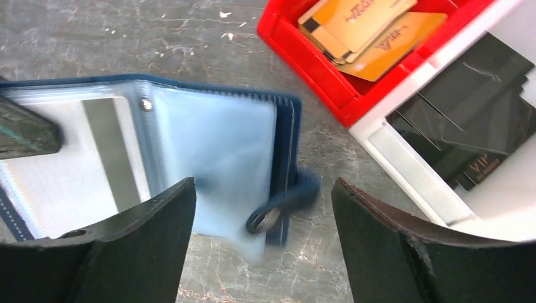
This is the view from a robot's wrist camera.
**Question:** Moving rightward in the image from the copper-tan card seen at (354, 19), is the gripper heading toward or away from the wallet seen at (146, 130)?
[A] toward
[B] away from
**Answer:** [B]

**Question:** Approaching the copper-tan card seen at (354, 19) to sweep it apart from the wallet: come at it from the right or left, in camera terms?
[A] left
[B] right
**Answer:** [A]

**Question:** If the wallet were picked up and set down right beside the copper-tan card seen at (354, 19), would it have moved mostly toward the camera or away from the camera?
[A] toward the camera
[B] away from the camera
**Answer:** [B]

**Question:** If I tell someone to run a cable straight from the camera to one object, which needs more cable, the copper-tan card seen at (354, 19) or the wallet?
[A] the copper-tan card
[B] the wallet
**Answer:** [A]

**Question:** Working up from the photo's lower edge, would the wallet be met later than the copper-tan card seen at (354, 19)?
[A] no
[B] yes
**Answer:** [A]

